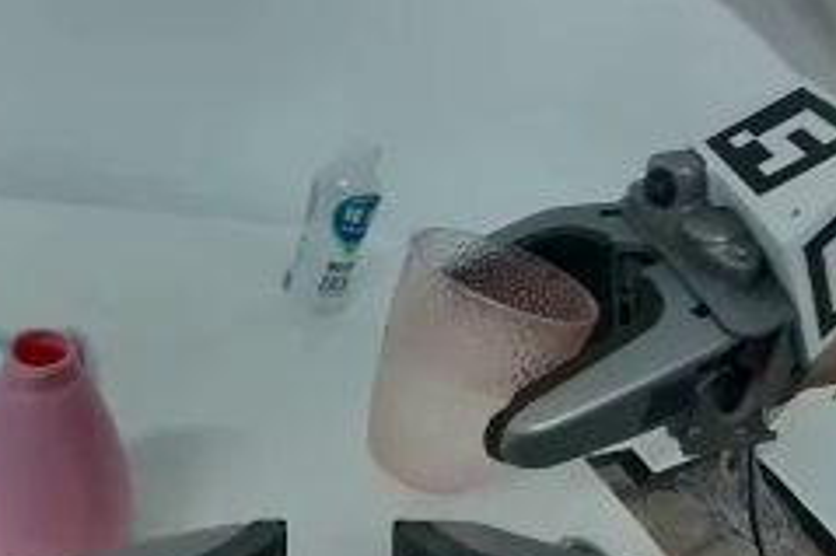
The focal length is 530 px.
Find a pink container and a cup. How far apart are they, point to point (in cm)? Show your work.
Pink container: at (43, 491), depth ≈ 18.1 cm
Cup: at (487, 316), depth ≈ 16.8 cm
Offset in the image plane ≈ 17.8 cm
Depth offset = 18.1 − 16.8 = 1.3 cm
Distance = √(offset in the image plane² + depth offset²) = √(17.8² + 1.3²) = 17.8 cm
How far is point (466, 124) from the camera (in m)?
0.759
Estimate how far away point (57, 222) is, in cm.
53.0
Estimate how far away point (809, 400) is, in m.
1.737
